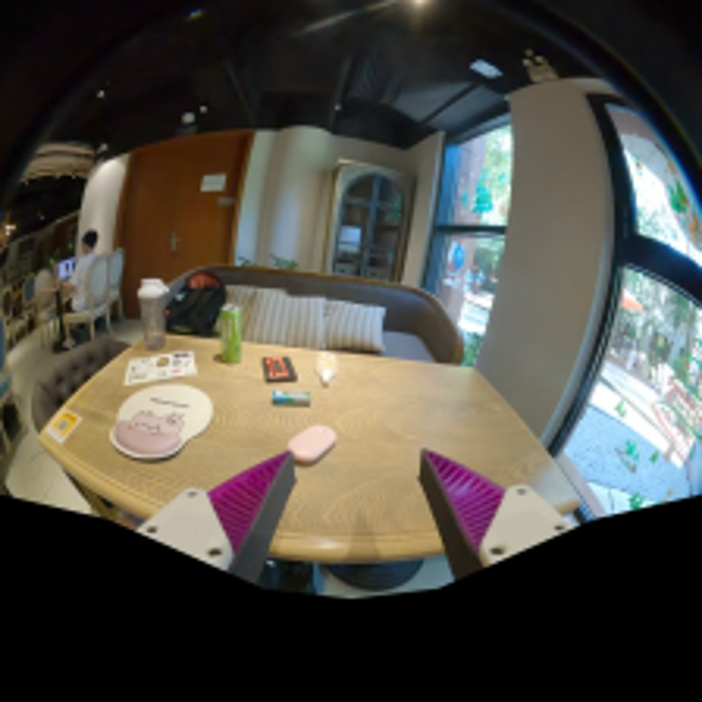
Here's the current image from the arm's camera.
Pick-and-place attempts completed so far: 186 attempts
the green bottle at (230, 330) vs the pale pink mouse at (314, 443), which is further away
Format: JSON
Answer: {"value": "green bottle"}
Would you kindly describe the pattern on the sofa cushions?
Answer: The cushions have a striped pattern.
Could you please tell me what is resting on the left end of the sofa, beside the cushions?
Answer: It is a dark backpack with some red on it.
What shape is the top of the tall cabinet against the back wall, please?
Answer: The top of the cabinet is arched.
What's the depth of the point at (164, 418) in this frame? (in mm) Roughly is fine. Format: JSON
Answer: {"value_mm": 442}
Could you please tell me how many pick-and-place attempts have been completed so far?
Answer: So far, 186 attempts have been completed.
